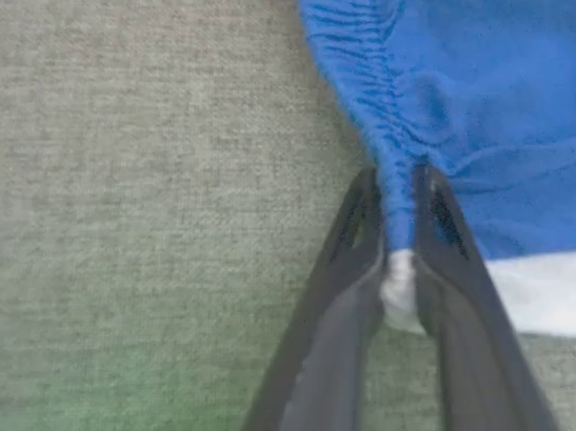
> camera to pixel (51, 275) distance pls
~9.8 cm
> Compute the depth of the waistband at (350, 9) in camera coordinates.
~10.6 cm
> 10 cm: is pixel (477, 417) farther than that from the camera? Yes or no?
No
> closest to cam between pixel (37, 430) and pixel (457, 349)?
Pixel (457, 349)
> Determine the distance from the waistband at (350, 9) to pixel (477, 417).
~8.2 cm
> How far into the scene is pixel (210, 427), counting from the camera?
~9.1 cm
